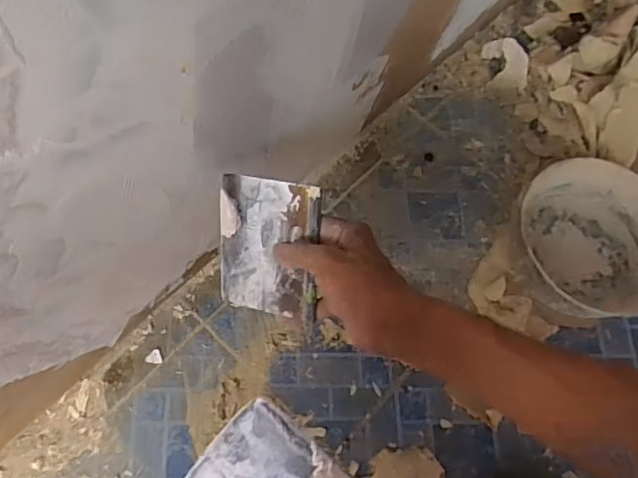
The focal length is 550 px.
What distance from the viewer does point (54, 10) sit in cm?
23.6

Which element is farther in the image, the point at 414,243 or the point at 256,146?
the point at 414,243

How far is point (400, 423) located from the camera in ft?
1.98

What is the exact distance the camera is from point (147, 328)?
611mm

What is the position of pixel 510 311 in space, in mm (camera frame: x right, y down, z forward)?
(219, 84, 653)

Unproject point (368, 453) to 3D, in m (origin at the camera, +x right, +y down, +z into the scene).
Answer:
(0.051, 0.228, 0.587)

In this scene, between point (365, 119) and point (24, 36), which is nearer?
point (24, 36)

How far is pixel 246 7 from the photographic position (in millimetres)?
351

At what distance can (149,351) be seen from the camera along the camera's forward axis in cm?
60.3

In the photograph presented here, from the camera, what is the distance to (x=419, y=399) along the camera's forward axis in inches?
24.27

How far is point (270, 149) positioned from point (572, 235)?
0.40 meters

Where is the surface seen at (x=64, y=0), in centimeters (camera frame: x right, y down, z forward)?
(-11.2, -10.5, 23.6)

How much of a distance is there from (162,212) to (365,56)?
273 mm

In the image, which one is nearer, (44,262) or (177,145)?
(44,262)

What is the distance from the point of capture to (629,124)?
747mm

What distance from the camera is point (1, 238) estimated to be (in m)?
0.31

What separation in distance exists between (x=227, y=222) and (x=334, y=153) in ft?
0.95

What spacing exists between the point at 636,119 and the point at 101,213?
681 mm

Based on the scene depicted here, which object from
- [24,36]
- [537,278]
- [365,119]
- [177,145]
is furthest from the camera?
[365,119]

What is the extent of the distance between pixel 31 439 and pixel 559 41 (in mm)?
871

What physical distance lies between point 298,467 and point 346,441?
426mm

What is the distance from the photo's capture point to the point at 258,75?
1.395ft

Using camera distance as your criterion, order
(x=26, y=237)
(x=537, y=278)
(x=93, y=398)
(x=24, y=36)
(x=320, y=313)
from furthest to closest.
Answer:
(x=537, y=278), (x=93, y=398), (x=320, y=313), (x=26, y=237), (x=24, y=36)
